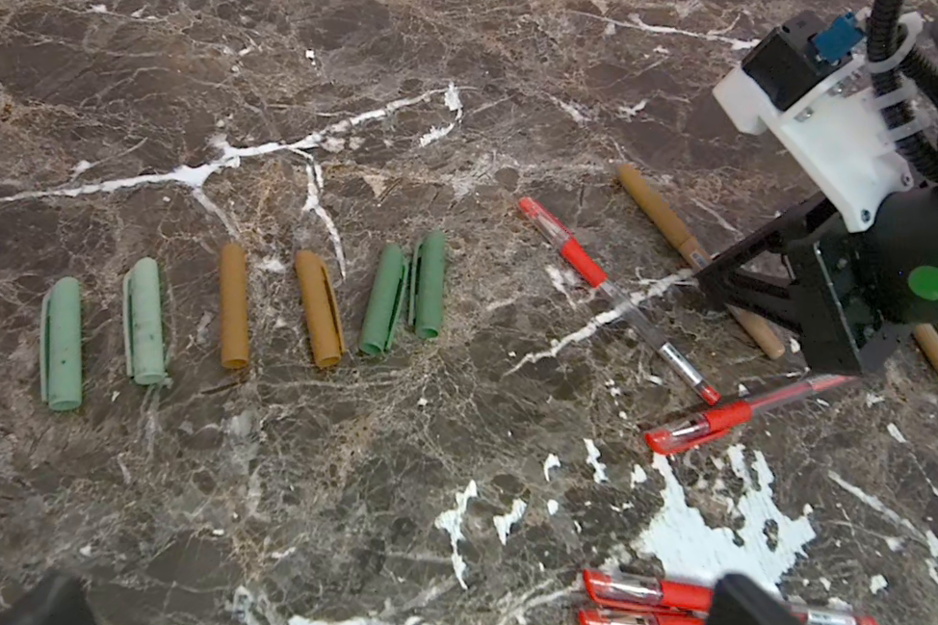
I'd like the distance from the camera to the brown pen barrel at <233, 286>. 0.32 meters.
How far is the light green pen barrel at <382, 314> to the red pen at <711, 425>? 0.18 meters.
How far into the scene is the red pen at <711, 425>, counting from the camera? 0.34 meters.
